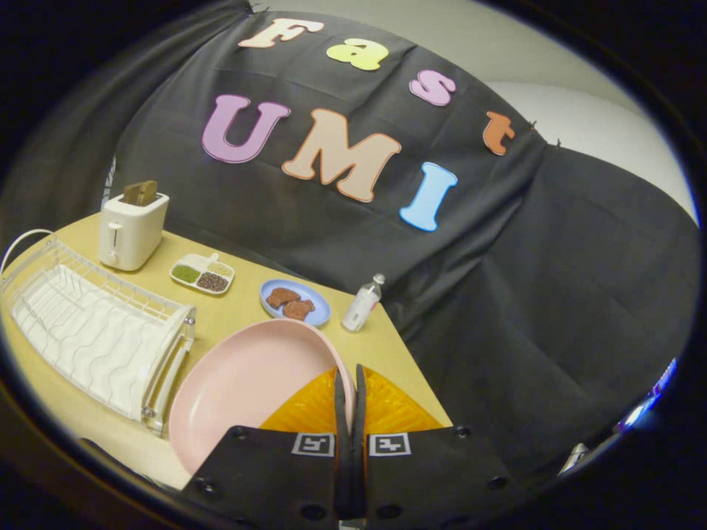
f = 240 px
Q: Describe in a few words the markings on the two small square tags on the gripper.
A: black and white square patterns
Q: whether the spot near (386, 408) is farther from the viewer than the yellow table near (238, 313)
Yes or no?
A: No.
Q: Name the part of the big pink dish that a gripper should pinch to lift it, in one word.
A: rim
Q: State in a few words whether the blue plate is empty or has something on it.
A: has brown food on it
